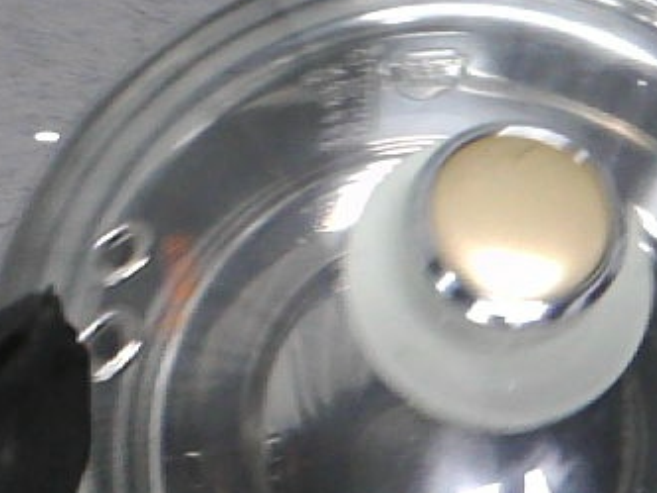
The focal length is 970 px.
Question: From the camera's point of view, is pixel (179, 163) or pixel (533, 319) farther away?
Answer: pixel (179, 163)

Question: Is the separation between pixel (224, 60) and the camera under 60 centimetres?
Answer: Yes.

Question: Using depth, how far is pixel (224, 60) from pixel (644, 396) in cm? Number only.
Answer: 17

